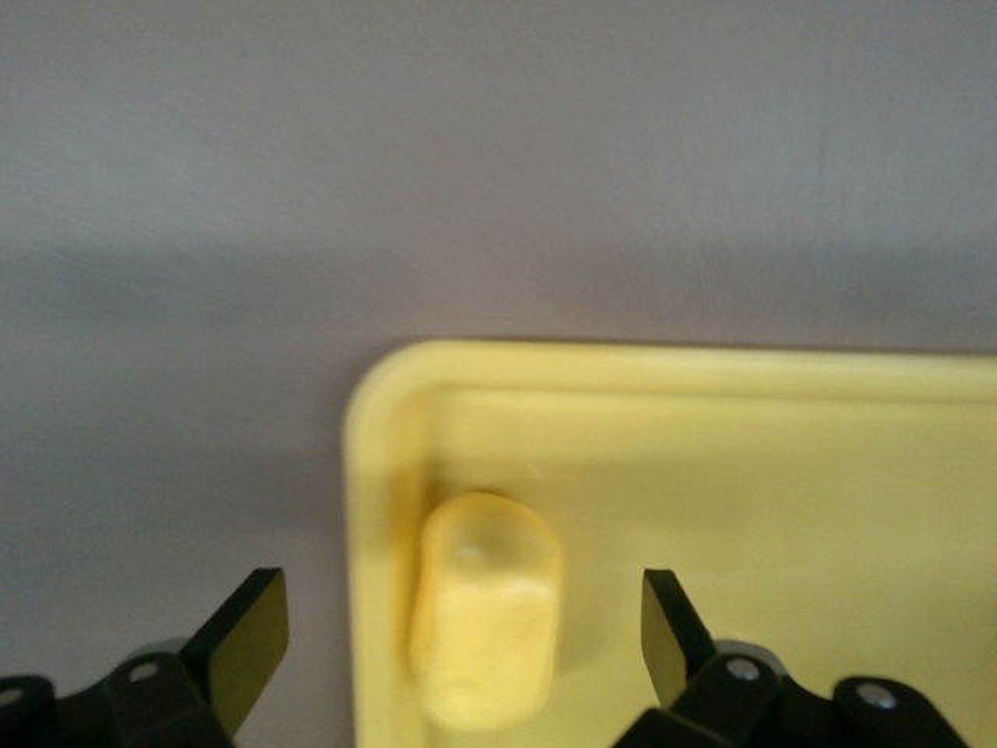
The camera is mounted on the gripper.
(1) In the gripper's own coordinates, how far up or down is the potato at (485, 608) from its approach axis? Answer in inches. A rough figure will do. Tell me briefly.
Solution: Move the gripper 1 in down.
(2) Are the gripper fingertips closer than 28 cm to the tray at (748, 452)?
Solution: yes
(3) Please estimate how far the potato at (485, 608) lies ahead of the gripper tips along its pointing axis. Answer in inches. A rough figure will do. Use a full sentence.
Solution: The approach-axis offset between the TCP and the potato at (485, 608) is 2 in.
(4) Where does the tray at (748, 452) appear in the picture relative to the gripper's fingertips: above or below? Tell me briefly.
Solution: The tray at (748, 452) appears above the gripper's fingertips in the picture.
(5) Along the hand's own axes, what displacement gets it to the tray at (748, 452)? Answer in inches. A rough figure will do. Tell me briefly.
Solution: Shift 4 in right, 1 in up and 3 in forward.
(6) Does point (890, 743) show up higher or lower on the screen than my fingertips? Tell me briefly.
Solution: In the image, point (890, 743) appears lower than the fingertips.
